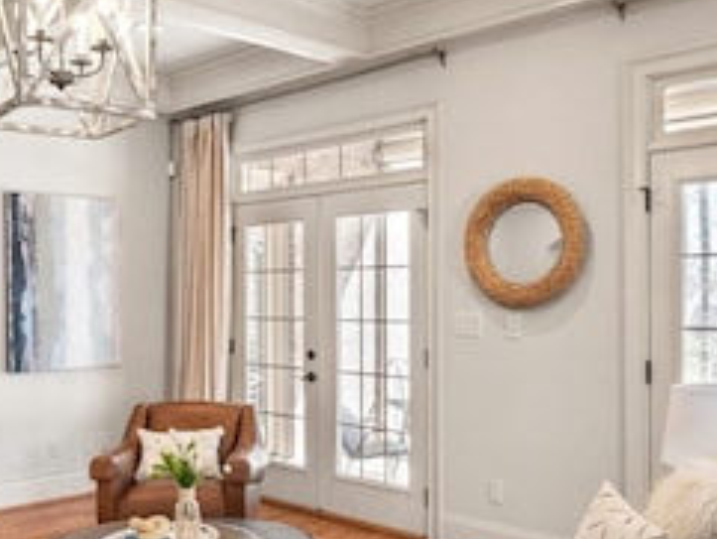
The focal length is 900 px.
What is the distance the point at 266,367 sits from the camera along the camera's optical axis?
581 cm

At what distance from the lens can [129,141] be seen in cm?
602

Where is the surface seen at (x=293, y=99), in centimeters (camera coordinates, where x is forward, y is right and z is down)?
(562, -43, -104)

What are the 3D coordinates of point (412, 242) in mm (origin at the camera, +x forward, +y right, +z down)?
(5066, 265, -142)

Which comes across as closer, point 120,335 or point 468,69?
point 468,69

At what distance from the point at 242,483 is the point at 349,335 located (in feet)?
4.76

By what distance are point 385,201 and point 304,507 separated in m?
1.95

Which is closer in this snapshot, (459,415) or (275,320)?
(459,415)

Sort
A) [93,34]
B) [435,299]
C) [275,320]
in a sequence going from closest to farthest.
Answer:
[93,34] → [435,299] → [275,320]

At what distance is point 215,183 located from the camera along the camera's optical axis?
232 inches

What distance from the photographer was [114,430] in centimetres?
591

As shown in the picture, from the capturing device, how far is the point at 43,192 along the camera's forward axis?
5.49 m

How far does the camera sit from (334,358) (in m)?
5.41

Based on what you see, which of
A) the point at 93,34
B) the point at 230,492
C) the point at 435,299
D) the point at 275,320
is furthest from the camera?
the point at 275,320

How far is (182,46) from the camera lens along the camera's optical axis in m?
5.36

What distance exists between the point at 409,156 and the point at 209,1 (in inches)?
59.9

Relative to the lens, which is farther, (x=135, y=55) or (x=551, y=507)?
(x=551, y=507)

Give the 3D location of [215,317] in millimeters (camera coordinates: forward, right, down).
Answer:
(5848, -957, 315)

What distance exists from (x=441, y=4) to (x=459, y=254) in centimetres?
124

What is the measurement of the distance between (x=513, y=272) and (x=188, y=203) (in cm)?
243

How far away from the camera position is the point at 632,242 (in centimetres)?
421

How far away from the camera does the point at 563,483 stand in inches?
173

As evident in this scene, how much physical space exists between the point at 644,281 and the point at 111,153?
3.46 meters
